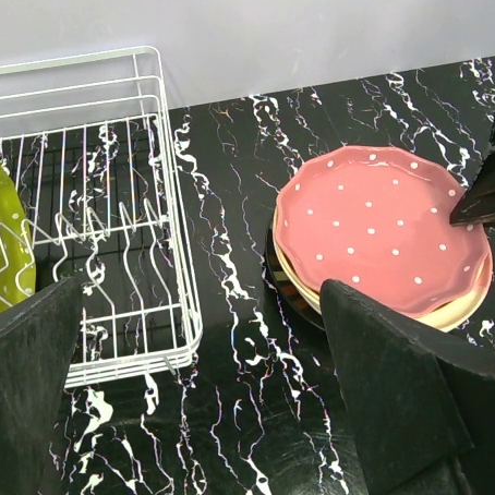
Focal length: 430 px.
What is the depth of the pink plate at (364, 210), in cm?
39.4
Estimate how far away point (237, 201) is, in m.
0.543
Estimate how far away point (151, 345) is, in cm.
44.3
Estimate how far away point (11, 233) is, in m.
0.454
